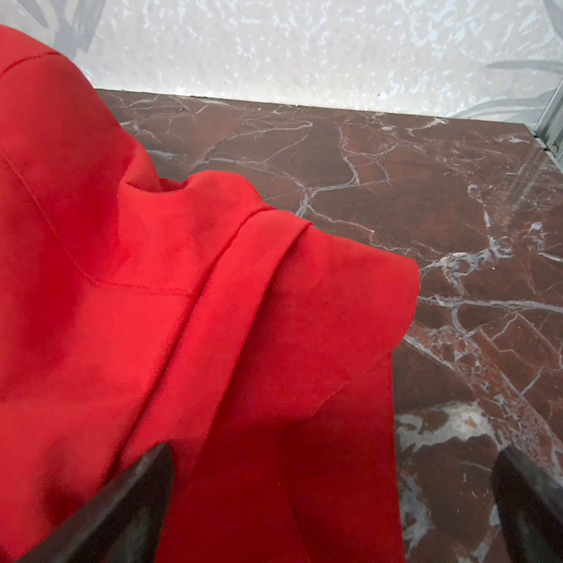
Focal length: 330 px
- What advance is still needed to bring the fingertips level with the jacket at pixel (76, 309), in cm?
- Around 2.9cm to go.
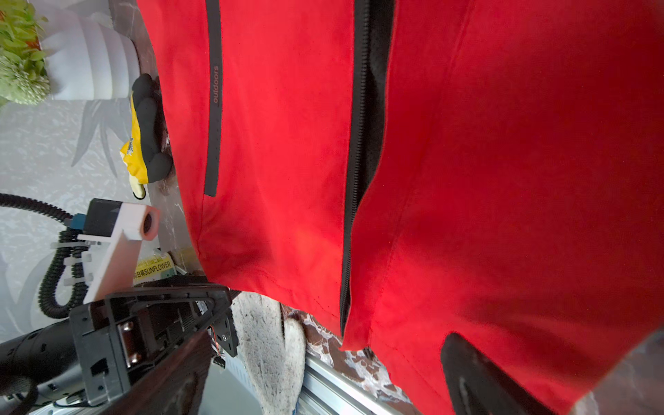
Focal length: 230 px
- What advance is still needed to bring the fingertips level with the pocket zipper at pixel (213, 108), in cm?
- Around 17.3cm to go.
